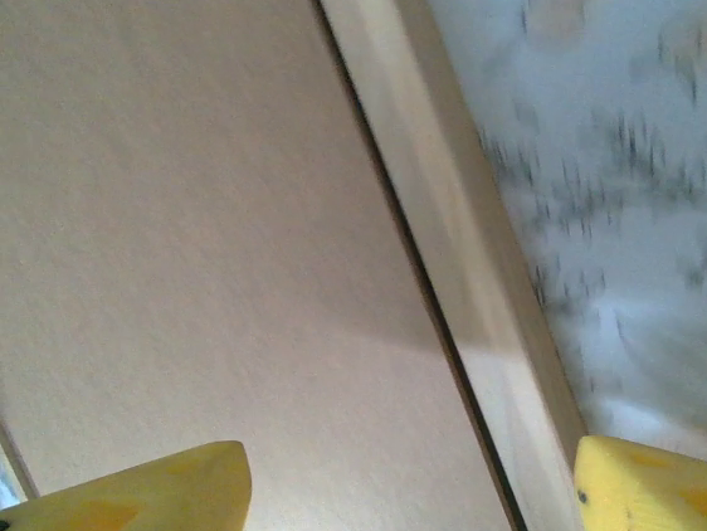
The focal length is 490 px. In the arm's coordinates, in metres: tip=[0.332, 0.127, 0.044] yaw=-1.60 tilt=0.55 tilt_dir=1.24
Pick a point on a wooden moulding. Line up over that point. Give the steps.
Wooden moulding: pixel (379, 14)
Spot straight below the gripper: (477, 388)
Error right in the image ≈ -0.022 m
Error up in the image ≈ 0.084 m
Image right, in the arm's axes = (cos(yaw), sin(yaw)) = (cos(-1.60), sin(-1.60)) = (-0.029, -1.000)
Image up, in the arm's axes = (-sin(yaw), cos(yaw)) = (1.000, -0.029)
Move = error right × image right + error up × image up = -0.022 × (-0.029, -1.000) + 0.084 × (1.000, -0.029) = (0.085, 0.020) m
New position = tip + move = (0.332, 0.127) + (0.085, 0.020) = (0.417, 0.147) m
Length of the move = √(0.085² + 0.020²) = 0.087 m
Lined up already (within 0.02 m)? 0.087 ≥ 0.02, so no
